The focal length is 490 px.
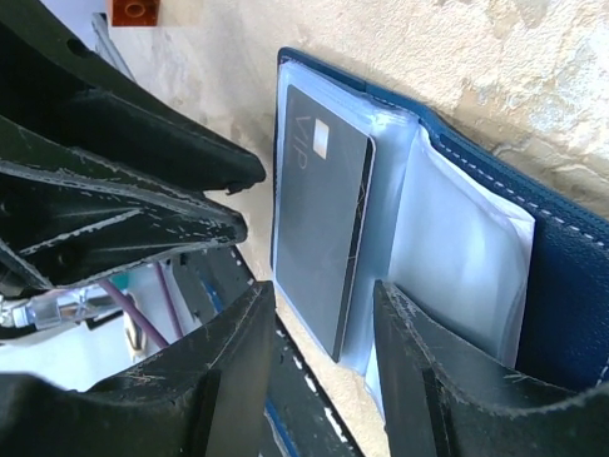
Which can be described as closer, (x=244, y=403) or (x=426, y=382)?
(x=426, y=382)

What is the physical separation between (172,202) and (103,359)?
2923mm

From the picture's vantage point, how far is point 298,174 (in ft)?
0.565

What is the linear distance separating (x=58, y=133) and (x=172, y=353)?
0.135 metres

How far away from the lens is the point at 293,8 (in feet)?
0.601

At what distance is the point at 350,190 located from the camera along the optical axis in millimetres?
143

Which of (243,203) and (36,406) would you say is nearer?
(36,406)

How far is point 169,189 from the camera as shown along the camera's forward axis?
0.170m

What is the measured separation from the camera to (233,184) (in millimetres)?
198

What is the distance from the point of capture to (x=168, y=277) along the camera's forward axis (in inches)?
19.08

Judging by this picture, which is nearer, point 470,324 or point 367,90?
point 470,324

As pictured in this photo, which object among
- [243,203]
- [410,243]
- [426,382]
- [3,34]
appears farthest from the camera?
[243,203]

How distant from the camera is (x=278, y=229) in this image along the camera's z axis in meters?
0.198

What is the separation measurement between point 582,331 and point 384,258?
6.1 centimetres

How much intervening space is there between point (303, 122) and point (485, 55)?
0.066m

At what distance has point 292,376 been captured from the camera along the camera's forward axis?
25.2cm

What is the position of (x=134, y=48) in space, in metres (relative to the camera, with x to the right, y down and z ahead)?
(-0.155, -0.165, 0.457)

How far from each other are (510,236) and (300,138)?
85mm

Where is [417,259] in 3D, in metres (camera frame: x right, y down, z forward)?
(0.031, 0.008, 0.132)

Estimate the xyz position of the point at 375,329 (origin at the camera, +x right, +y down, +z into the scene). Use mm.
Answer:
(21, 30, 145)

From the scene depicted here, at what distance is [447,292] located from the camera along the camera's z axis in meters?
0.122

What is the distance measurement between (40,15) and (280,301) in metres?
0.157

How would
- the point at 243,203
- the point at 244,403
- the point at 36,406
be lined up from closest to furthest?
the point at 36,406 → the point at 244,403 → the point at 243,203
